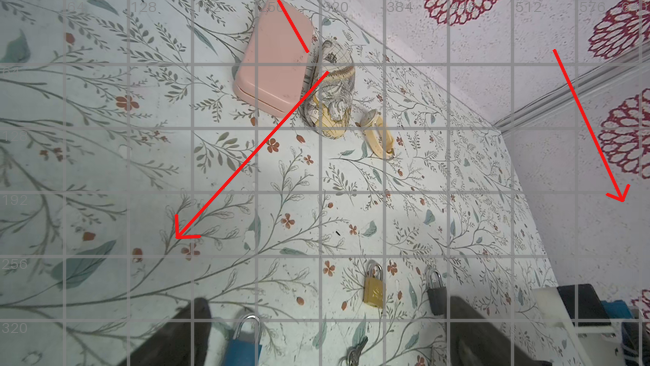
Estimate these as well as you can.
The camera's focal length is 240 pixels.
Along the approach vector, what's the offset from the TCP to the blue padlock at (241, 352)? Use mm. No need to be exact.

42

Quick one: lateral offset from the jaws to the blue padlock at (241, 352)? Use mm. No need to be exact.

left by 62

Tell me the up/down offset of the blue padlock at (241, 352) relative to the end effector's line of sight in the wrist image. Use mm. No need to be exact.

down by 100

